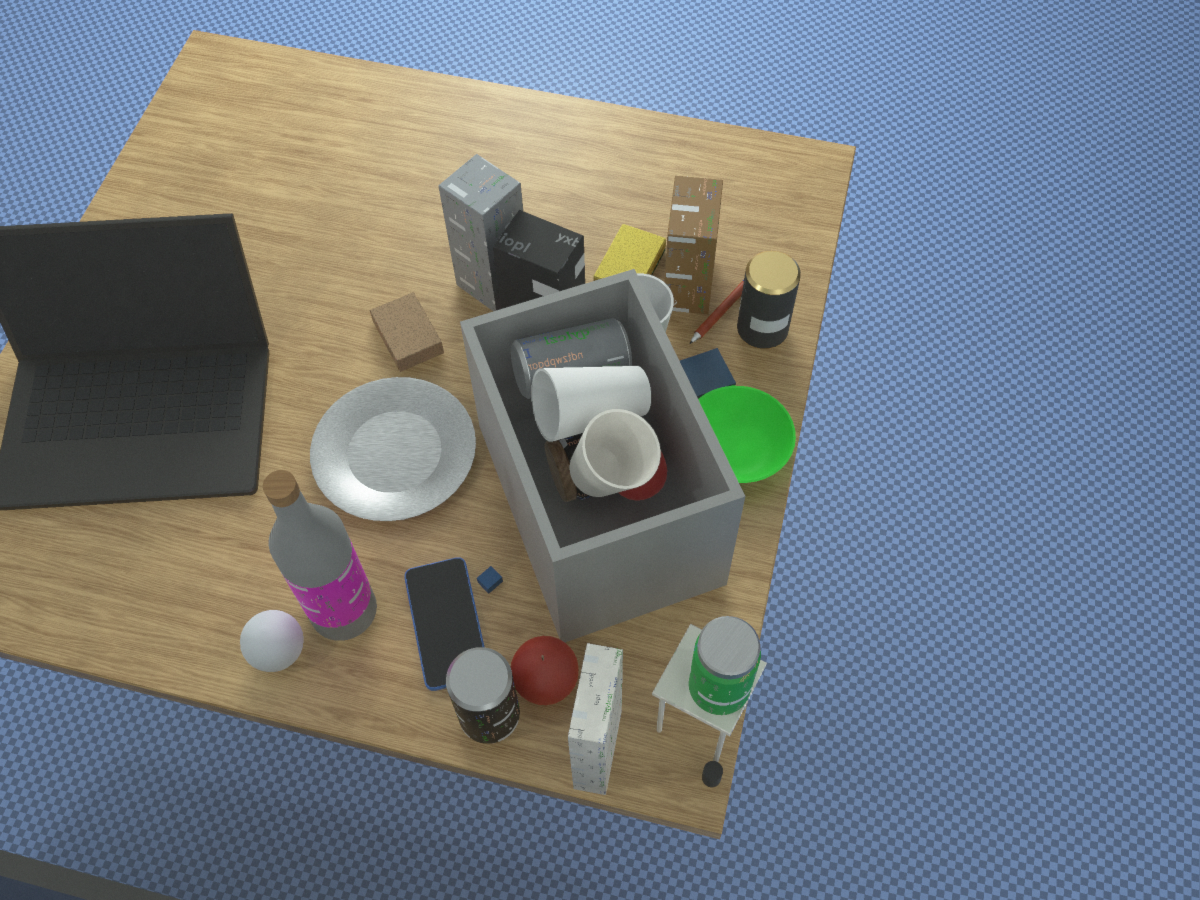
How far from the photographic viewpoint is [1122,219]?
8.052 ft

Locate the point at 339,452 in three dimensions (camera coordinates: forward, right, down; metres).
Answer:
(1.453, -0.314, 0.003)

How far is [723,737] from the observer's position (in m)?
1.189

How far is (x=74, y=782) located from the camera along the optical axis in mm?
1909

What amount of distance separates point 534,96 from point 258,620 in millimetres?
880

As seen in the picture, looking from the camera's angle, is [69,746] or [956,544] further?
[956,544]

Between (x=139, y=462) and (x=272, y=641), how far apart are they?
325mm

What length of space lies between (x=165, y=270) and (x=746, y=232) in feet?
2.443

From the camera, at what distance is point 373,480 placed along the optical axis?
4.718ft

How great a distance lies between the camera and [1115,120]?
8.494 feet

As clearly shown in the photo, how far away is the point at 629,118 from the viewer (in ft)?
5.676

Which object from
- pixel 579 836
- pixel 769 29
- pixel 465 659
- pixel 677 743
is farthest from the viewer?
pixel 769 29

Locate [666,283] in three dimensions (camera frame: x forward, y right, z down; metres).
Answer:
(1.512, 0.084, -0.209)

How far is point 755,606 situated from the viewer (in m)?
1.359

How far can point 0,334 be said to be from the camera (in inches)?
92.06

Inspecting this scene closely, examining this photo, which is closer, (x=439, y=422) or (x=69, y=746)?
(x=439, y=422)

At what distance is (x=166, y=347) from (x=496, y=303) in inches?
16.48
